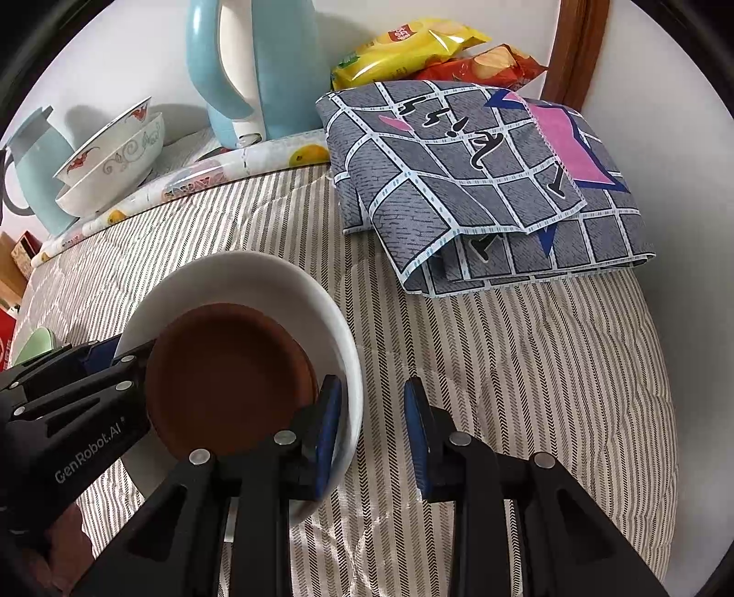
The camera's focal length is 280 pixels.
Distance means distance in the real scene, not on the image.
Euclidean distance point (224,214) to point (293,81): 14.4 cm
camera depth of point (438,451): 7.3 cm
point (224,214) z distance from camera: 21.1 cm
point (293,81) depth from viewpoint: 19.2 cm
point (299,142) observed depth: 20.8 cm
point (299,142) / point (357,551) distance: 29.6 cm
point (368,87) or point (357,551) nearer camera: point (357,551)
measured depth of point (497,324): 16.2 cm
